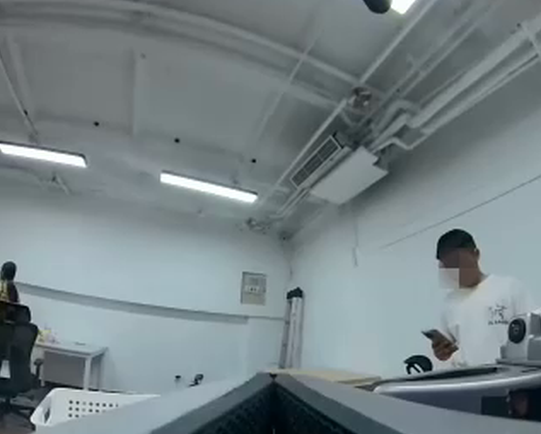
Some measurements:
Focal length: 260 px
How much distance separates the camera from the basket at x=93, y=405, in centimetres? about 44 cm
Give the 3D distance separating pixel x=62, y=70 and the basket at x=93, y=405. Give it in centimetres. about 351 cm
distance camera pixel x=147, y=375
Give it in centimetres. about 347 cm
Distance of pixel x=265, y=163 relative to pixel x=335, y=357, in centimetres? about 301 cm
